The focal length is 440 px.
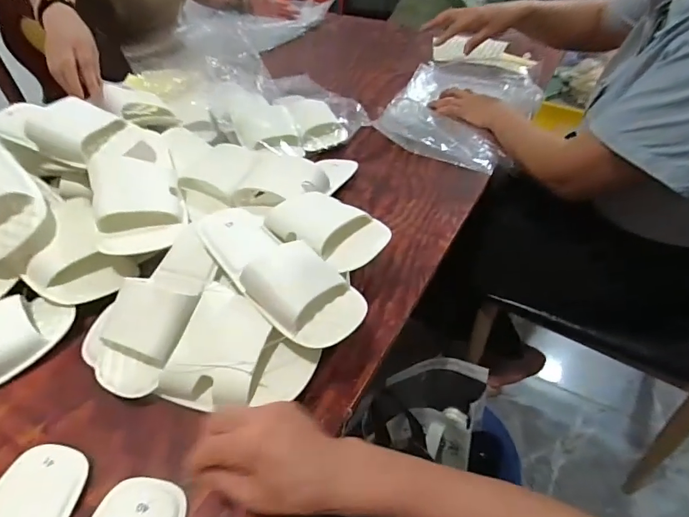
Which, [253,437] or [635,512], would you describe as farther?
[635,512]

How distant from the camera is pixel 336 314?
45.1 centimetres

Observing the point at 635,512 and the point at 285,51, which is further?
the point at 285,51

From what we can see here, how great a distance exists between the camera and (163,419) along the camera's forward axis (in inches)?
17.67

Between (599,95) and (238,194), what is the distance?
60.1cm

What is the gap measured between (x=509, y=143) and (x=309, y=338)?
0.605 metres

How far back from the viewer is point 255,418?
330 millimetres

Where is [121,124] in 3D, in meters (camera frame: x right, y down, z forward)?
(-0.328, -0.197, 0.654)

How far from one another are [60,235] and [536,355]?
995 millimetres

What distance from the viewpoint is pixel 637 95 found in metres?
0.569

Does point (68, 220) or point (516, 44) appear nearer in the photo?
point (68, 220)

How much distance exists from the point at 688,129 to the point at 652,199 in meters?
0.187

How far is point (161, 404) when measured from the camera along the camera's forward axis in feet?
1.505

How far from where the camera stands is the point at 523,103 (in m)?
0.974

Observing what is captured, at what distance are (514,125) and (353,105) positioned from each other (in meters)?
0.314

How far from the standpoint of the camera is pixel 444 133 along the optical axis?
82.1 centimetres

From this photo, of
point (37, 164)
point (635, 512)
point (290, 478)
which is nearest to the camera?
point (290, 478)

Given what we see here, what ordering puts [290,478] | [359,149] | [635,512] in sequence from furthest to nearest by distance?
[635,512] → [359,149] → [290,478]

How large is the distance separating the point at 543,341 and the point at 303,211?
0.986 metres

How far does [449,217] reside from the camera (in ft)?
2.210

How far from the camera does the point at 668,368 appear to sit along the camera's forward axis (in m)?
0.773

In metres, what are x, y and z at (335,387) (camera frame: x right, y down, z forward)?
(-0.010, 0.143, 0.494)

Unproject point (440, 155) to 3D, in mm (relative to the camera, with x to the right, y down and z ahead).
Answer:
(171, -184, 792)
